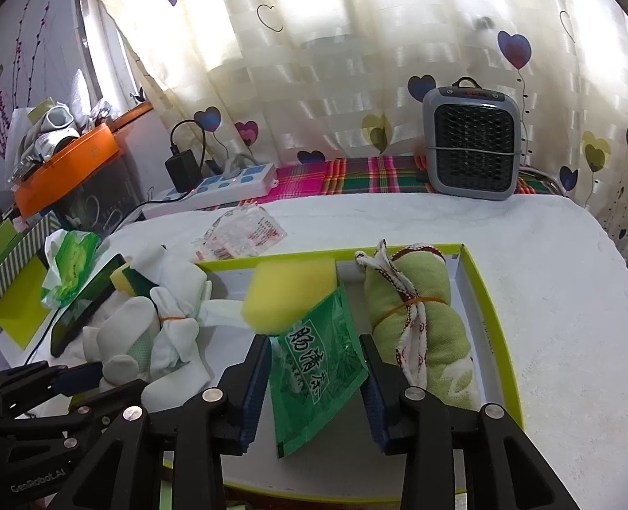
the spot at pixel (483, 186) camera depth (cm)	26
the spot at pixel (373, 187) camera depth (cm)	35
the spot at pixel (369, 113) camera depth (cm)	38
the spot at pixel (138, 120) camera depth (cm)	44
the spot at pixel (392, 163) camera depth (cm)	40
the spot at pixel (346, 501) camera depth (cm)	7
